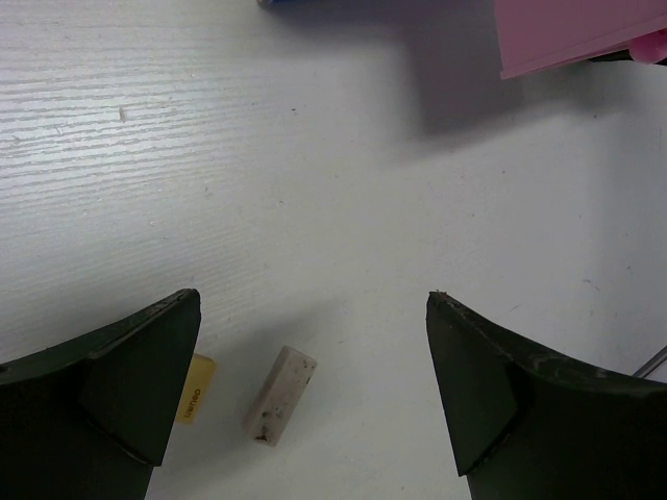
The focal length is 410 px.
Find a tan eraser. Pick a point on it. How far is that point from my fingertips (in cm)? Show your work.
Where the fingertips would meet: at (310, 300), depth ≈ 14.9 cm
Tan eraser: at (265, 422), depth ≈ 22.8 cm
Ahead = object depth - fingertip depth = 22.8 - 14.9 = 7.9 cm
Right of the fingertips ≈ -2.8 cm
Down from the fingertips ≈ 7.8 cm
Distance = √(ahead² + right² + down²) = √(7.9² + (-2.8)² + 7.8²) = 11.4 cm
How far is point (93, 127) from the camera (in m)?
0.186
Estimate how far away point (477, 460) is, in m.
0.098
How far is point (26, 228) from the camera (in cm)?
17.6
